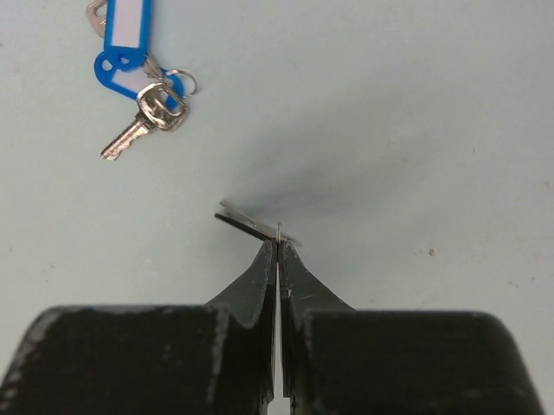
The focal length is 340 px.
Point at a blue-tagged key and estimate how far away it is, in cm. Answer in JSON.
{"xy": [127, 16], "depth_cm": 17.5}
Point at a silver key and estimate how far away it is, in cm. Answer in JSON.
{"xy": [154, 116], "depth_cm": 18.1}
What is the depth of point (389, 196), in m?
0.202
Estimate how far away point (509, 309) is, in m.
0.215
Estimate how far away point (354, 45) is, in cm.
19.5
